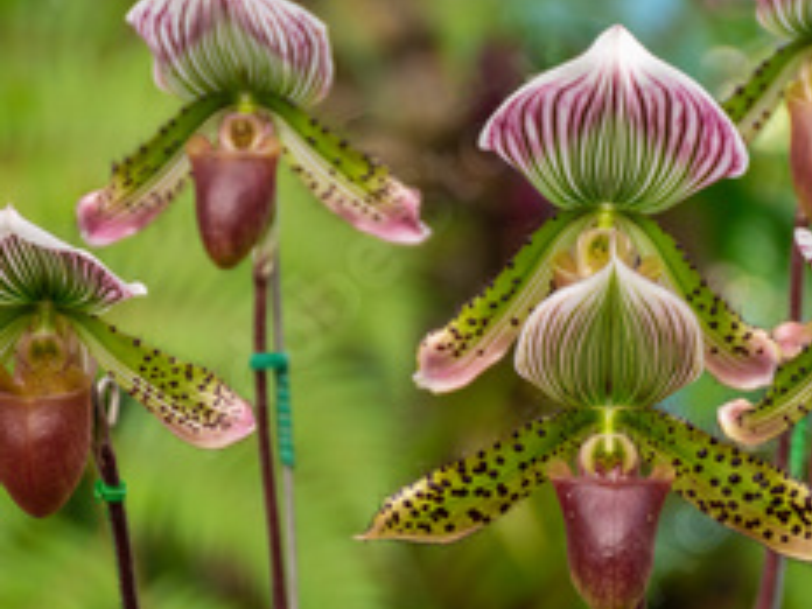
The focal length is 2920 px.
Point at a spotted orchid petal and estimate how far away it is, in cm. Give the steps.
Pixel: (617, 131)
Edges: (488, 124), (743, 145)
Size in the image = √((743 - 488)² + (145 - 124)²) = 256 px
Actual size ≈ 4.8 cm
Depth = focal length × actual size / size in the image = 2920 × 4.8 / 256 = 54.8 cm
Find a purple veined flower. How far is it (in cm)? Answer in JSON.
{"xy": [614, 432], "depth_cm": 56.4}
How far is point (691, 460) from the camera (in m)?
0.568
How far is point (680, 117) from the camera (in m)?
0.550
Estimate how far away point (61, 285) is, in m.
0.560
